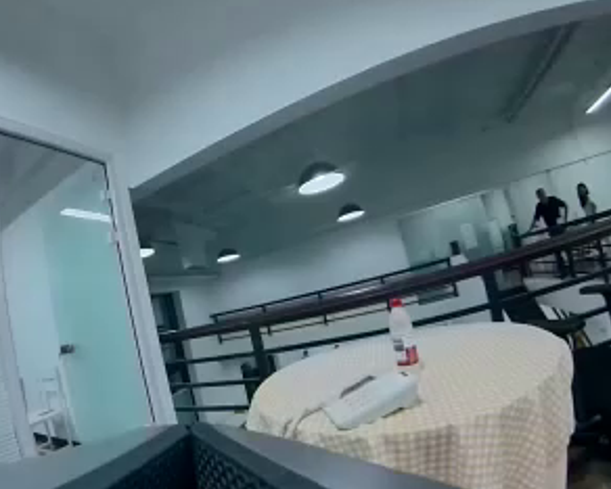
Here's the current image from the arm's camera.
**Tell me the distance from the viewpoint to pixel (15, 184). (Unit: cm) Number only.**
131.5

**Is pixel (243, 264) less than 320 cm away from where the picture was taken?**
No.

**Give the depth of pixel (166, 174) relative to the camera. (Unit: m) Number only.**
2.208

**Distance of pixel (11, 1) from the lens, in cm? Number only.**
137.5

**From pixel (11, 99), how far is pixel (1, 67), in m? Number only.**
0.262

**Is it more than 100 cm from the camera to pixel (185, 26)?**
Yes.

